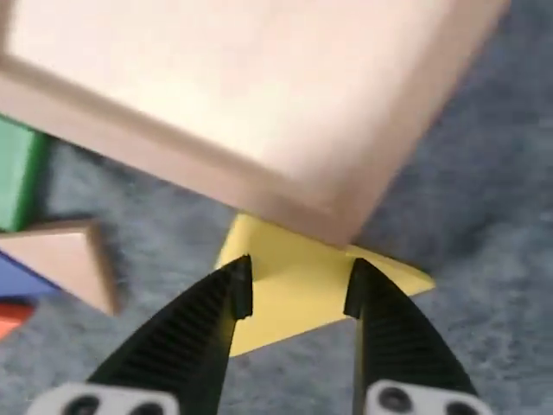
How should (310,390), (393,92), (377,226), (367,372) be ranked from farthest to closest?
1. (310,390)
2. (377,226)
3. (393,92)
4. (367,372)

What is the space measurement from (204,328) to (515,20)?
0.347 ft

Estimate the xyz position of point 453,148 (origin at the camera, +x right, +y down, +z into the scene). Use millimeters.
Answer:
(50, -15, 110)

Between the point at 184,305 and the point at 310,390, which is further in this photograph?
the point at 310,390

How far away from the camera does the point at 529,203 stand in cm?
11.6

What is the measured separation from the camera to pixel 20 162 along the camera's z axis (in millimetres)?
114

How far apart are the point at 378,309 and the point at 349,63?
0.063 m

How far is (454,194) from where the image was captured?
116 mm

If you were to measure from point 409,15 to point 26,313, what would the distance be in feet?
0.504

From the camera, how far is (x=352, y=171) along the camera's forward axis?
0.363 ft

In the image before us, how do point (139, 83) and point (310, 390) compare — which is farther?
point (310, 390)

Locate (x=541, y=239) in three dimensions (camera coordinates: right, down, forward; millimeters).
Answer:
(83, 11, 121)

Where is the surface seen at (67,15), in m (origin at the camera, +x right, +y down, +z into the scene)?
(-0.050, -0.046, 0.097)

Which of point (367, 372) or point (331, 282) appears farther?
point (331, 282)

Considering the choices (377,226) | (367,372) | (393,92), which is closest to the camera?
(367,372)

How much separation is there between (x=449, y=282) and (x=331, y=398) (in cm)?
6.6

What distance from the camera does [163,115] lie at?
107mm

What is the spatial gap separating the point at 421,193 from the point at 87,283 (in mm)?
109

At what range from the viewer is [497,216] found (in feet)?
0.388

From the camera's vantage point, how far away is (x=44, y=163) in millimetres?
117

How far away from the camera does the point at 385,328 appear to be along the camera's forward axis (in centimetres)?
9.3

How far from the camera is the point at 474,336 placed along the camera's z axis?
5.47 inches

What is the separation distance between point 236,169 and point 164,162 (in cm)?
1.9
